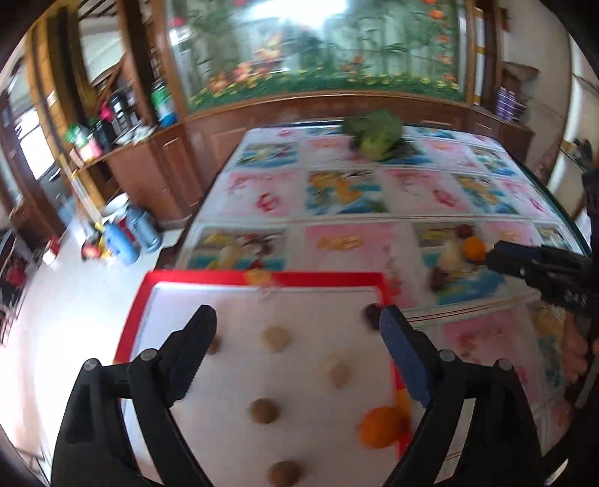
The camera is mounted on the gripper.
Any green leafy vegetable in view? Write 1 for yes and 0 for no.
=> 1
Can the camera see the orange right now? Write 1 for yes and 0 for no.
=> 1
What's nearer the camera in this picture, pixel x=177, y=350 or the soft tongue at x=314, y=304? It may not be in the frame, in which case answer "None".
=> None
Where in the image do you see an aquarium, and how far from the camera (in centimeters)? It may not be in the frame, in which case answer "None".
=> x=318, y=48, 88.5 cm
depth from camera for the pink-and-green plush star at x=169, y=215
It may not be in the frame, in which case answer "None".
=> None
